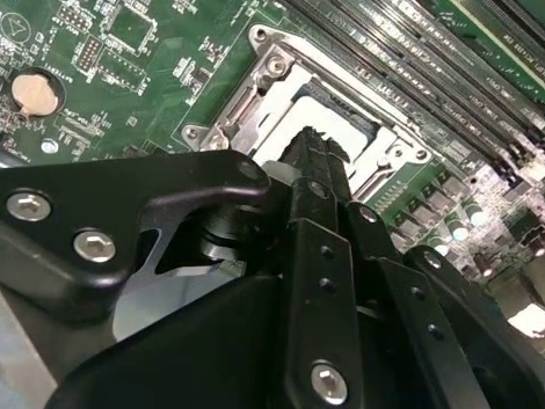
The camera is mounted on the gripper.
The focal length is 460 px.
Q: Give me the depth of the spot at (365, 365). Roughly is fine.
A: The depth is 8 centimeters.
Q: Taking depth into account, what's the distance between the spot at (194, 163) and the spot at (101, 141)? Roughly is fine.
A: approx 13 centimeters
Q: What distance is the spot at (101, 141) from the camera at? Roughly is fine.
A: Depth: 22 centimeters.
Q: If you measured straight from the spot at (227, 154) to the spot at (365, 365) with a ruler, what would you get? Roughly is fine.
A: Looks like 6 centimeters.
Q: If you measured straight from the spot at (217, 176) to the spot at (453, 321) with a ruler, what would you get? Roughly is fine.
A: 6 centimeters
Q: Is it the case that the spot at (412, 73) is closer to the camera than the spot at (217, 176)?
A: no
Q: Need depth of the spot at (194, 163) from the camera. Roughly is fine.
A: About 10 centimeters.
Q: Does the gap between the lens and the spot at (453, 321) exceed 20 centimeters?
A: no
